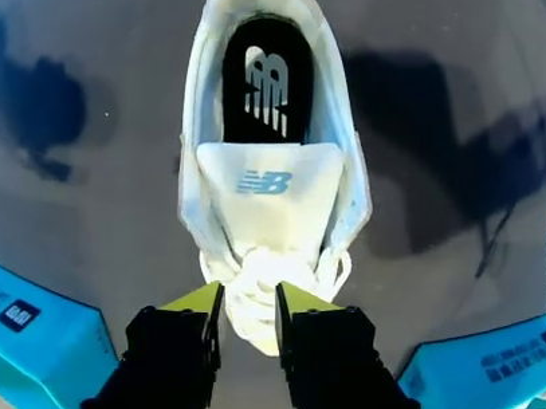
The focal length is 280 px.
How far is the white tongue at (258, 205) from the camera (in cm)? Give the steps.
Real size ≈ 6.0 cm
Endpoints: (213, 205), (332, 205)
Apparent size = 332 − 213 = 119 px
Distance from the camera = focal length × real size / apparent size = 280 × 6.0 / 119 = 14.1 cm
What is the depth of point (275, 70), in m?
0.175
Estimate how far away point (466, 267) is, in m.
0.232
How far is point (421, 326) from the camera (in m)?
0.254
